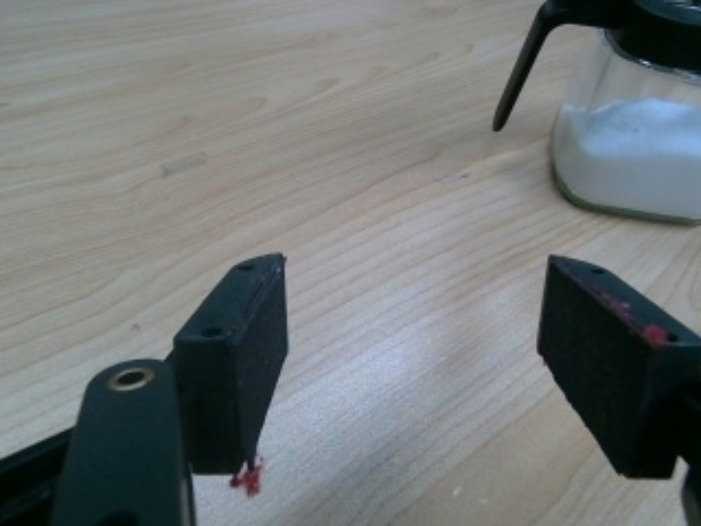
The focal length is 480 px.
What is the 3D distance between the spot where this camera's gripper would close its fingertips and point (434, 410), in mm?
47

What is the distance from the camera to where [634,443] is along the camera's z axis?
0.069m

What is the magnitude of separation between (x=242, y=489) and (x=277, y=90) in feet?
0.721

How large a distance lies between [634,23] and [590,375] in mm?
143

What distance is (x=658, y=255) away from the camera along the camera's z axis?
192 mm

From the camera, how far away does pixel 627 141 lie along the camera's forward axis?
0.188 meters

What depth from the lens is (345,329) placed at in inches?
6.31

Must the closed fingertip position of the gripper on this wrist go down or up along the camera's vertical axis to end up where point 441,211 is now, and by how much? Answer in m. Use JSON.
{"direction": "up", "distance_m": 0.030}

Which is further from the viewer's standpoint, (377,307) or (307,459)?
(377,307)

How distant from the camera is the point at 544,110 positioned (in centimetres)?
27.6

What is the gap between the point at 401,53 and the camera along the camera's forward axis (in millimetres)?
323

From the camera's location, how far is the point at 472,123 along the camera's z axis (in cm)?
26.1

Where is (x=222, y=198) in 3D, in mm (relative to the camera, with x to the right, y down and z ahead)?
(-55, -28, 206)

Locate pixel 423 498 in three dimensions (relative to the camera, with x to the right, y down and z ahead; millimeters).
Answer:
(19, 62, 123)

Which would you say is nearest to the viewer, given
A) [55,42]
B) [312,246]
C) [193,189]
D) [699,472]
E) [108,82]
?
[699,472]

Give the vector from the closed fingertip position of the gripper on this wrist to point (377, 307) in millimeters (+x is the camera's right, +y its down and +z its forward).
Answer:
(-4, 8, 54)

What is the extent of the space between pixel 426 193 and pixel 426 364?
9.0 centimetres

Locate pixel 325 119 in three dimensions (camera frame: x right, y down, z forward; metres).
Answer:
(-0.013, -0.077, 0.256)

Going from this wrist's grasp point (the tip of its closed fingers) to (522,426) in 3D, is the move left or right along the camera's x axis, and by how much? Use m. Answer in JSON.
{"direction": "right", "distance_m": 0.037}

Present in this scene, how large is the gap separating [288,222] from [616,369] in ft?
0.474

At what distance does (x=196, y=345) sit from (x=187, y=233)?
0.129 m

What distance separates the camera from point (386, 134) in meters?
0.249

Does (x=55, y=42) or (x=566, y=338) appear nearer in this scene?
(x=566, y=338)

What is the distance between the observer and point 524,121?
0.871ft

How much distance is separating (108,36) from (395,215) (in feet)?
0.817

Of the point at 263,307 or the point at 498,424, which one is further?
the point at 498,424

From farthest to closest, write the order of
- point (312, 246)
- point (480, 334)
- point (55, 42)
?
1. point (55, 42)
2. point (312, 246)
3. point (480, 334)
